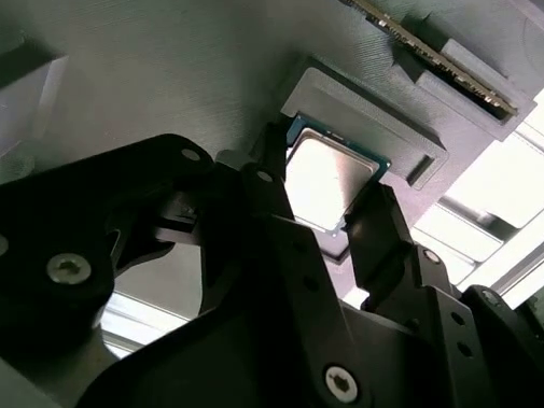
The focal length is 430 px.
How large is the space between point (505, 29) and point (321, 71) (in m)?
0.061

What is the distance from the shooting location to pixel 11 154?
0.532 feet

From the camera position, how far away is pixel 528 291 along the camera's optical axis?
20.2 centimetres

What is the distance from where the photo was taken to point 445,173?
160 millimetres

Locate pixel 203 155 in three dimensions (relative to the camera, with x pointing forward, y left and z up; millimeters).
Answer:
(116, 18, 13)

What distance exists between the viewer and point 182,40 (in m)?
0.137

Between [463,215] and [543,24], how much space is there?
0.081m

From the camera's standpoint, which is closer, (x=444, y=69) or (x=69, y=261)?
(x=69, y=261)

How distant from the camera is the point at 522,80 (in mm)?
139

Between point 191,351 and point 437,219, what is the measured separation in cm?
14.3

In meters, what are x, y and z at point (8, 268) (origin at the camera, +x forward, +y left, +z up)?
(0.065, 0.039, -0.010)

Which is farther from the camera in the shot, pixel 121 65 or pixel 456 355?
pixel 121 65

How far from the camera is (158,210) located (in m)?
0.105

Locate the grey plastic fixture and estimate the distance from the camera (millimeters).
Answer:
[356,111], 137 millimeters

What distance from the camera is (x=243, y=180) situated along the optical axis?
11.0 cm

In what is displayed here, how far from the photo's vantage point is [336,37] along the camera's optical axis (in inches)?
5.27

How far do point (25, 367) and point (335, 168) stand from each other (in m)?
0.108

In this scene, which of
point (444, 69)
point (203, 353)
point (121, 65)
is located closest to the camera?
point (203, 353)

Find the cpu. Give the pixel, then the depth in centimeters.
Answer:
[326, 179], 14.8 centimeters
